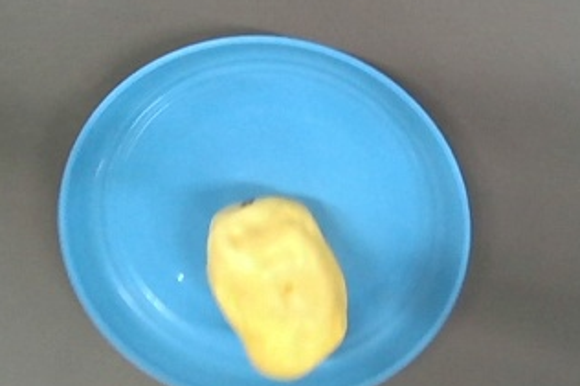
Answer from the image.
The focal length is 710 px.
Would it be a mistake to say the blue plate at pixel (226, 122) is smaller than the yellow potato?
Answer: yes
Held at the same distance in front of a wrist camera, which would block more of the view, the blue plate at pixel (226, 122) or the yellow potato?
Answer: the blue plate
